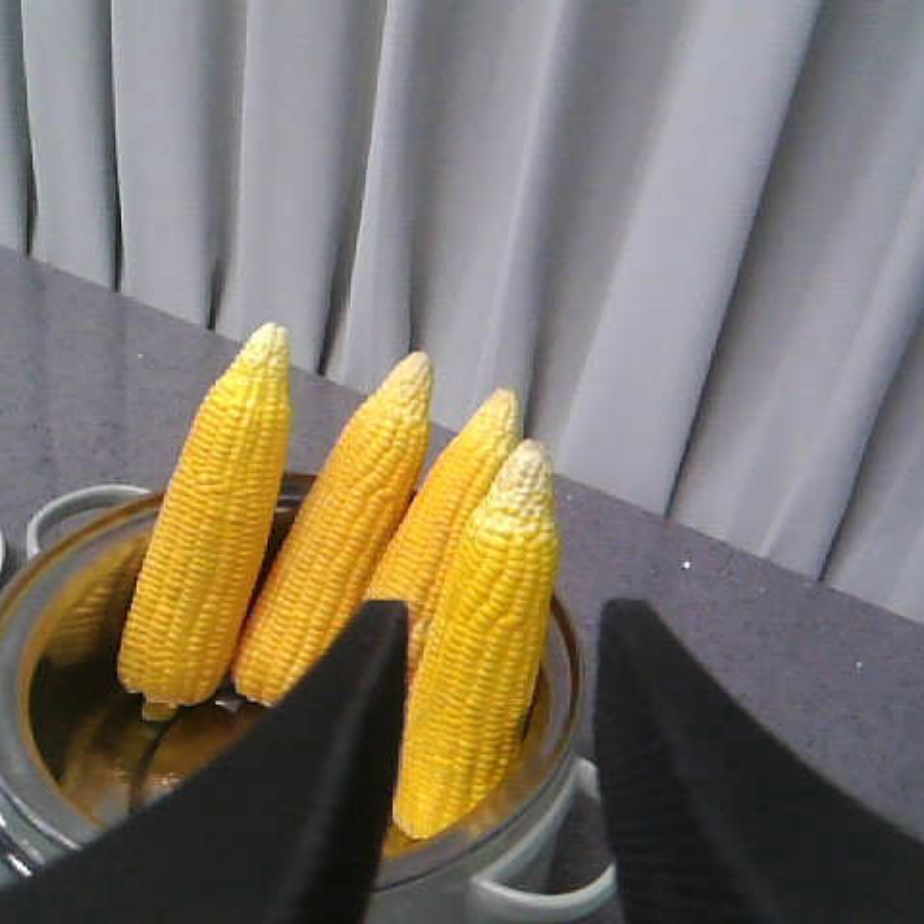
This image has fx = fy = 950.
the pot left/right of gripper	Left.
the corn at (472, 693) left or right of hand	Left.
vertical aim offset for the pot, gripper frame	Down 8 inches.
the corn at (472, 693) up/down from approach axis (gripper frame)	Down 6 inches.
